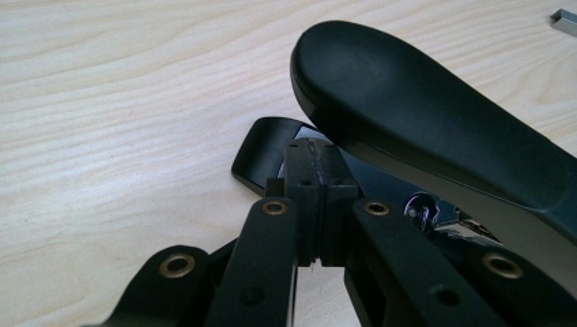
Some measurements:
Q1. Give the depth of the surface at (85, 112) relative to the camera. (Unit: centimetres) A rough figure will do. Leave out the unit.
A1. 16

Q2. Give the depth of the surface at (285, 75) relative to the camera. (Unit: centimetres) A rough figure will do. Leave out the unit.
A2. 20

Q3. Give the depth of the surface at (219, 71) relative to the camera. (Unit: centimetres) A rough figure will do. Leave out the unit.
A3. 19

Q4. Give the depth of the surface at (105, 247) relative to the camera. (Unit: centimetres) A rough figure will do. Leave out the unit.
A4. 14

